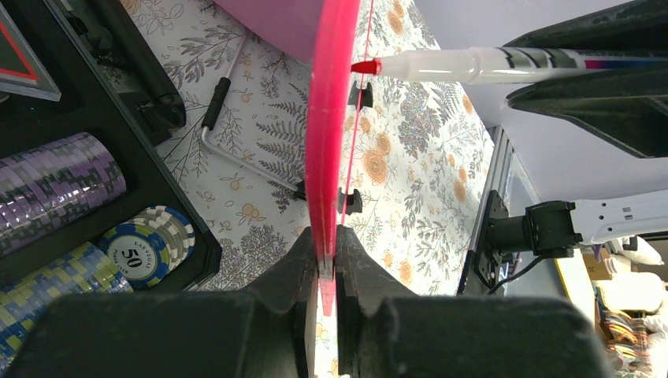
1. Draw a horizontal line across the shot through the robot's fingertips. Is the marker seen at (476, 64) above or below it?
above
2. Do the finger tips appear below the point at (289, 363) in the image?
no
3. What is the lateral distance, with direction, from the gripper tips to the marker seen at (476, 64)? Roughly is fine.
right: 4 cm
